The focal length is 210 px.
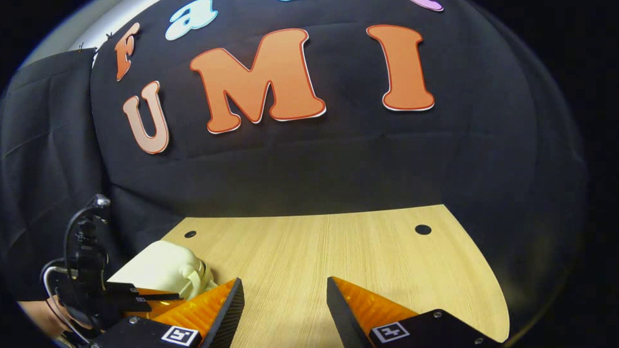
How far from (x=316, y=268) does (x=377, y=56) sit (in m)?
0.656

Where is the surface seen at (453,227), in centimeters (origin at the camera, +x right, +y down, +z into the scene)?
(48.8, 18.2, 54.0)

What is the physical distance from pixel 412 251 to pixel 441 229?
0.160 m

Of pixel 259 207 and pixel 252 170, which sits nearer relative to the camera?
pixel 252 170

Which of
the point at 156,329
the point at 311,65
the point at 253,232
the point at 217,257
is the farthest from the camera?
the point at 253,232

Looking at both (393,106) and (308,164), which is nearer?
(393,106)

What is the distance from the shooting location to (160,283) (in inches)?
10.40

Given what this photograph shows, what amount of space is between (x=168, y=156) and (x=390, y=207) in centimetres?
83.1

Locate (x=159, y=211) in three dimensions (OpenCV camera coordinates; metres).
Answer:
(-0.703, 0.186, 0.766)

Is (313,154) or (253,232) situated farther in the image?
(253,232)

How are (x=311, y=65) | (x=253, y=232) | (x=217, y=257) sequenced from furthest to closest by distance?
(x=253, y=232) > (x=217, y=257) > (x=311, y=65)

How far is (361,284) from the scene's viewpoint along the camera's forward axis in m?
0.418

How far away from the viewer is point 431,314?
0.212 feet

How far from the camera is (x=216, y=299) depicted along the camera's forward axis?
0.095 metres

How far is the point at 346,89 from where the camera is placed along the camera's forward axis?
1.613 feet

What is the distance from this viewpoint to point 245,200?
71.3 cm

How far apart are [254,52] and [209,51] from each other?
0.155 metres

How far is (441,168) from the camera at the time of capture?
1.886 ft

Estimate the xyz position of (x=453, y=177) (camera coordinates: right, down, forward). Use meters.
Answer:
(0.501, -0.003, 0.582)

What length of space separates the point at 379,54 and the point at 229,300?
0.614m

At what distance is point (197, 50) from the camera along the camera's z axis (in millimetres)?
467

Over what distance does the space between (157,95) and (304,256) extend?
0.779 metres

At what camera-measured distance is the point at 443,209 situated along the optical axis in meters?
0.639
